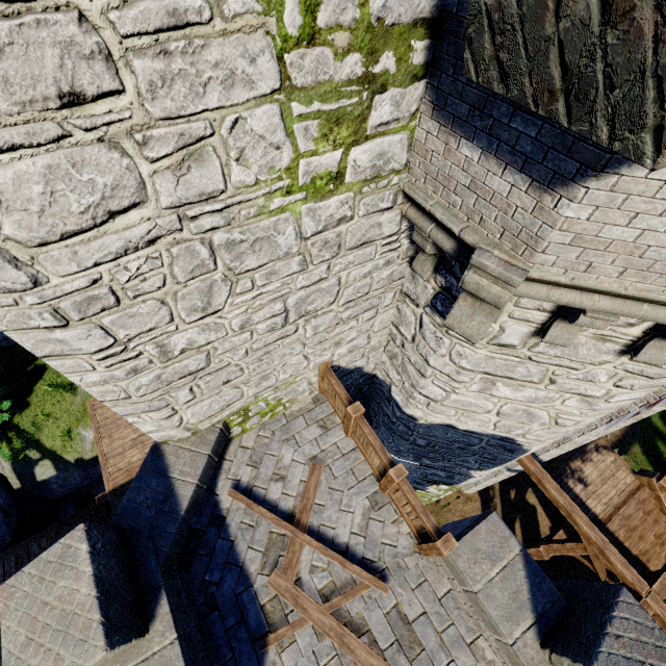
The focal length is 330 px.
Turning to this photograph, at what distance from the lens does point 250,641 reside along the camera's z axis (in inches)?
193

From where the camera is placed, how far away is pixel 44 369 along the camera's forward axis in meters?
13.0

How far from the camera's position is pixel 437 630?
16.5 ft

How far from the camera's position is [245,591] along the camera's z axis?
5.22 metres

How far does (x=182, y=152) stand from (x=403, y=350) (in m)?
5.10

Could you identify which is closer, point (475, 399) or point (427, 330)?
point (427, 330)

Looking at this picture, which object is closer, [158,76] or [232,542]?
[158,76]

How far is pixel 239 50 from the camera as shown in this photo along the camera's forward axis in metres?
2.11

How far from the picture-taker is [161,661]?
4.00 meters

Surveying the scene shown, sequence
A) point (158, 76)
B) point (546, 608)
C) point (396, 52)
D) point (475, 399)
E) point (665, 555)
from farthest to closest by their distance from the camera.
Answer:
point (665, 555) > point (475, 399) > point (546, 608) > point (396, 52) > point (158, 76)

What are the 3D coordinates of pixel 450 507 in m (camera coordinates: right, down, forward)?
(5.25, 7.81, 14.92)

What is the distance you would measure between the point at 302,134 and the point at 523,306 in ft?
10.3

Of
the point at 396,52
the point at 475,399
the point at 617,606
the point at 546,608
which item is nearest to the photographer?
the point at 396,52

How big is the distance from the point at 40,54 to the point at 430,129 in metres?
2.89

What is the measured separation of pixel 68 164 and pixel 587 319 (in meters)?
4.62

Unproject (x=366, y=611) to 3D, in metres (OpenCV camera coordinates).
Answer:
(0.52, 4.28, 5.12)

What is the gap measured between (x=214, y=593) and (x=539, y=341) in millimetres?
6125

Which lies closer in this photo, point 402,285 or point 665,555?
point 402,285

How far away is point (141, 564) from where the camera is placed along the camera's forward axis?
178 inches

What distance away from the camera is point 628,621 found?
151 inches

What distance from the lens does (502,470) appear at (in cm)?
1178

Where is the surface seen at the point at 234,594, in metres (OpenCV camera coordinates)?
(-1.54, 4.09, 5.21)

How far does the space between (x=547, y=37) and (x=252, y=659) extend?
23.8ft
